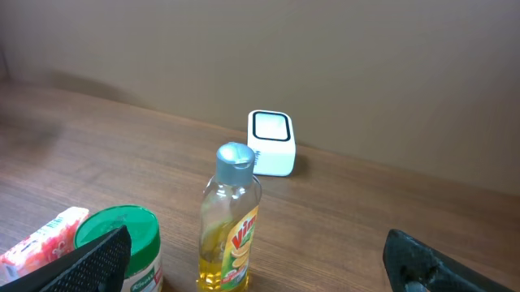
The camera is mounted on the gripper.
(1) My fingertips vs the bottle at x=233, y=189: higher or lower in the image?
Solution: lower
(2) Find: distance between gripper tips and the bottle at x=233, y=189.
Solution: around 4.6 in
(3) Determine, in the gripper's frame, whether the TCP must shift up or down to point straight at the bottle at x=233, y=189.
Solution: down
